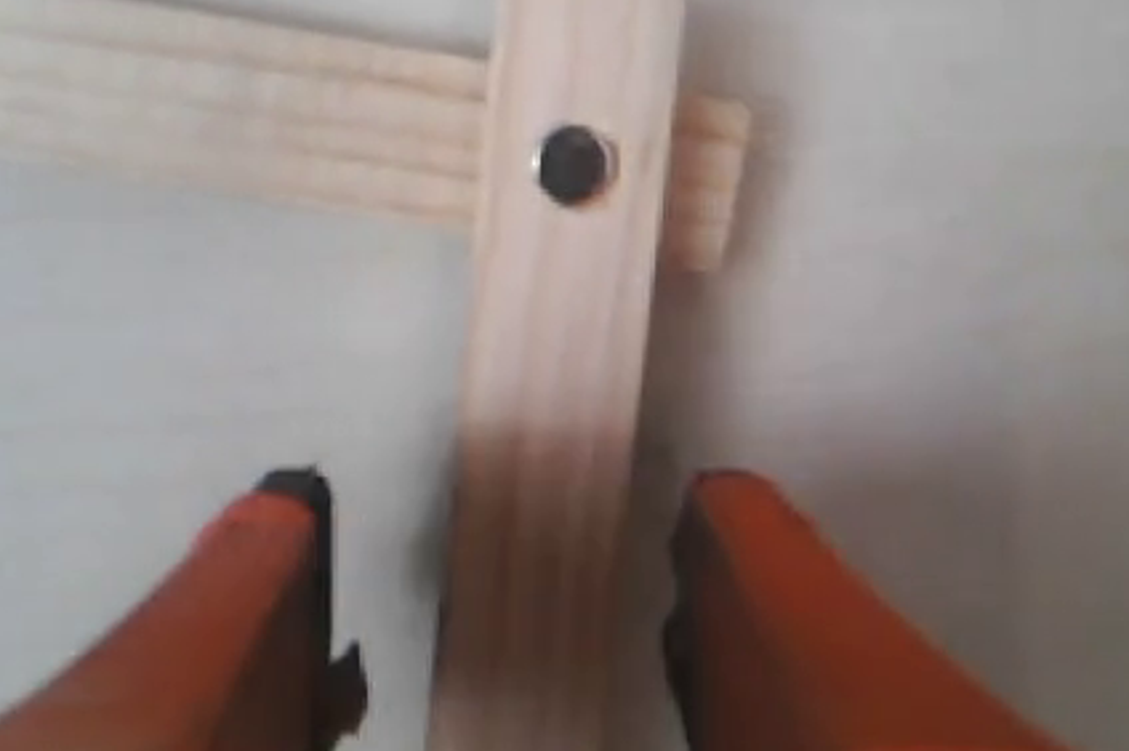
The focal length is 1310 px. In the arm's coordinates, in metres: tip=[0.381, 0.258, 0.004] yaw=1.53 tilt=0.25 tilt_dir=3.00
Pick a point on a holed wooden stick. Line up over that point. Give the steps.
Holed wooden stick: pixel (568, 408)
Going straight down, the gripper lands at: (517, 557)
Gap right in the image ≈ 0.004 m
Gap up in the image ≈ 0.014 m
Image right, in the arm's axes = (cos(yaw), sin(yaw)) = (cos(1.53), sin(1.53)) = (0.041, 0.999)
Image up, in the arm's axes = (-sin(yaw), cos(yaw)) = (-0.999, 0.041)
Move = gap right × image right + gap up × image up = 0.004 × (0.041, 0.999) + 0.014 × (-0.999, 0.041) = (-0.014, 0.005) m
Goal = tip + move = (0.381, 0.258) + (-0.014, 0.005) = (0.367, 0.263) m
Length of the move = √((-0.014)² + 0.005²) = 0.015 m
Lined up to begin with (within 0.02 m)? 0.015 < 0.02, so yes
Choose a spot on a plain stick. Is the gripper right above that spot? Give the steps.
Plain stick: pixel (78, 89)
Going straight down, the gripper lands at: (517, 557)
Gap right in the image ≈ -0.041 m
Gap up in the image ≈ 0.042 m
Image right, in the arm's axes = (cos(yaw), sin(yaw)) = (cos(1.53), sin(1.53)) = (0.041, 0.999)
Image up, in the arm's axes = (-sin(yaw), cos(yaw)) = (-0.999, 0.041)
Move = gap right × image right + gap up × image up = -0.041 × (0.041, 0.999) + 0.042 × (-0.999, 0.041) = (-0.044, -0.039) m
Goal = tip + move = (0.381, 0.258) + (-0.044, -0.039) = (0.337, 0.219) m
Length of the move = √((-0.044)² + (-0.039)²) = 0.059 m
Lined up (within 0.02 m)? 0.059 ≥ 0.02, so no
